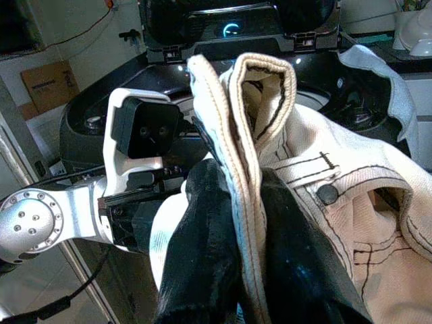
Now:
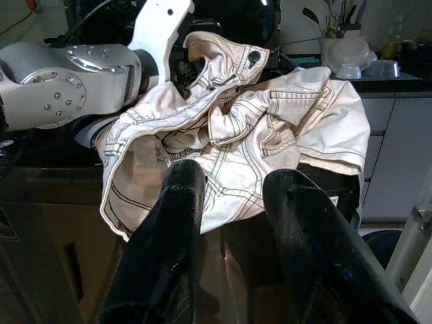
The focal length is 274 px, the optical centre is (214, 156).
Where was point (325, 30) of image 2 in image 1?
[402, 3]
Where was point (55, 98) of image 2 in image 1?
moved
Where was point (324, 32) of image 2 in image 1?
[400, 5]
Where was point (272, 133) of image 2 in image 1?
moved
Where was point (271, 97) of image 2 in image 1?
moved
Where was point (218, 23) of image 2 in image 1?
[275, 6]
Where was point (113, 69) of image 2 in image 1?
moved
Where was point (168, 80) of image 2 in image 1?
moved
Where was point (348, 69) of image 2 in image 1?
[426, 45]
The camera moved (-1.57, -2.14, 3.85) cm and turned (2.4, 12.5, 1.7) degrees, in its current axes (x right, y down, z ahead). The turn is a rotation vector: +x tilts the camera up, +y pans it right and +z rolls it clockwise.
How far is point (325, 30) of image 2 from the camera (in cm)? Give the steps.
Same point in image 1: (402, 3)
Lens distortion: small
Without the rotation = (402, 3) rotated by (-2.4, -12.5, -1.7) degrees = (318, 29)
Parallax in x = 318 - 325 = -7 px, too small to triangulate
Depth by eye ≈ 119.6 cm
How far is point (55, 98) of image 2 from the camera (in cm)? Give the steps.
Same point in image 1: it moved, so can't triangulate
Depth by eye ≈ 21.5 cm
